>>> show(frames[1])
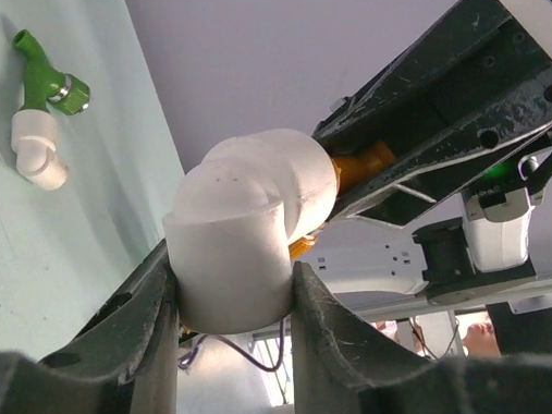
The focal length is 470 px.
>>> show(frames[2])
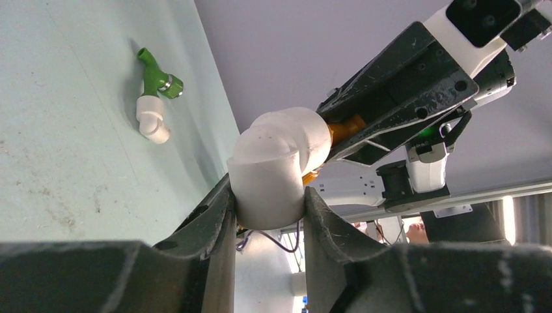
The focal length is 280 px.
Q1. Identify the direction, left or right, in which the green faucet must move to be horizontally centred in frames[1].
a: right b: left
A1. a: right

